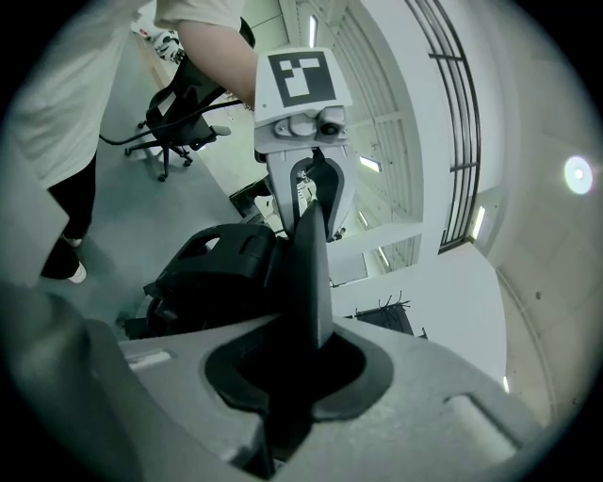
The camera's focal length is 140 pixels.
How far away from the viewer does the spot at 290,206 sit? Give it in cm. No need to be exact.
approx. 15 centimeters

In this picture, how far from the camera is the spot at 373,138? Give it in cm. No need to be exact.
approx. 251 centimeters

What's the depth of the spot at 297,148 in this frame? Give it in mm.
approx. 131 millimeters

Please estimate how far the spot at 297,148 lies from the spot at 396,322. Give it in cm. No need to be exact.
approx. 214 centimeters

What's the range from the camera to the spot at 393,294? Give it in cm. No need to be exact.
approx. 198 centimeters

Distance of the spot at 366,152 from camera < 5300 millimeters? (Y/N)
Y

